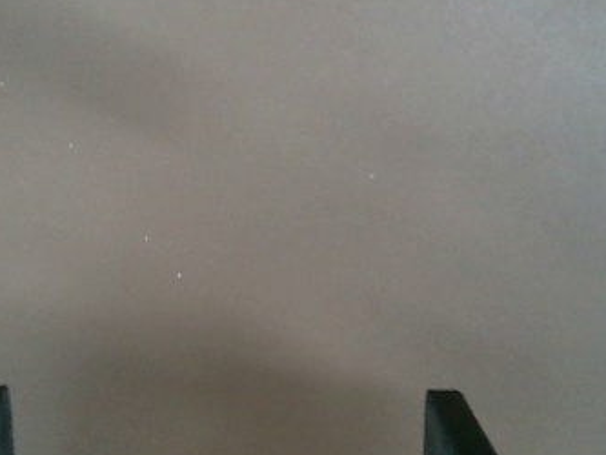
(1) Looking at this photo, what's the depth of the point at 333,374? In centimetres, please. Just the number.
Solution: 39.1
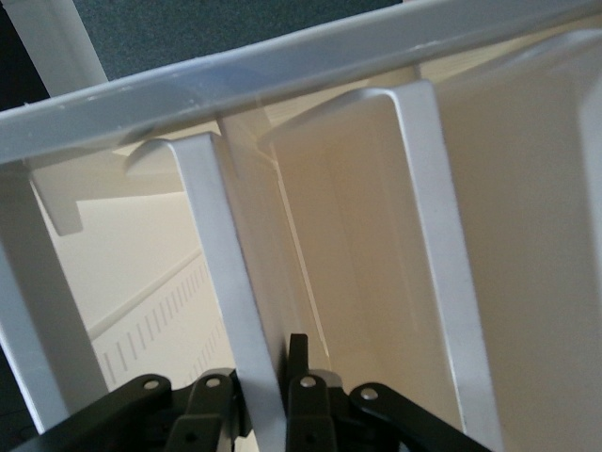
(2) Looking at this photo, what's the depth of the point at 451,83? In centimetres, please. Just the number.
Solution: 14.1
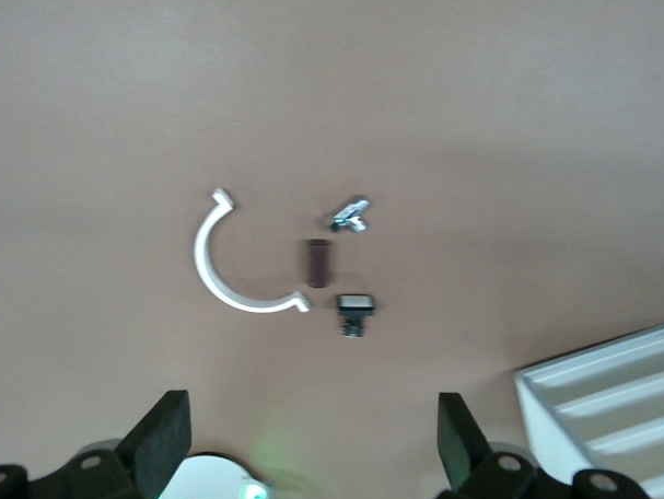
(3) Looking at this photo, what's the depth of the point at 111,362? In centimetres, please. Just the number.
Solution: 62.5
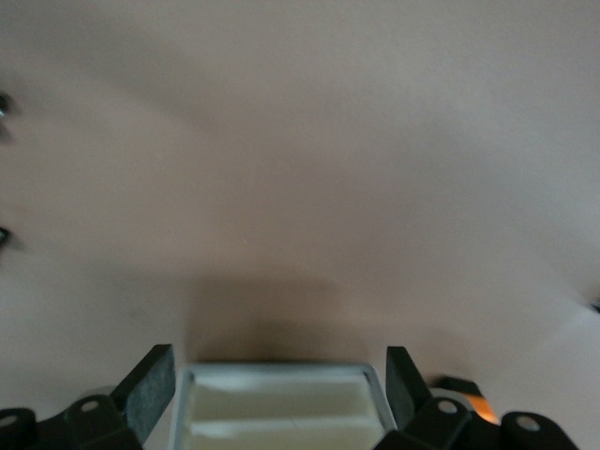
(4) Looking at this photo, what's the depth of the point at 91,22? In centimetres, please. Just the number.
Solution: 28.3
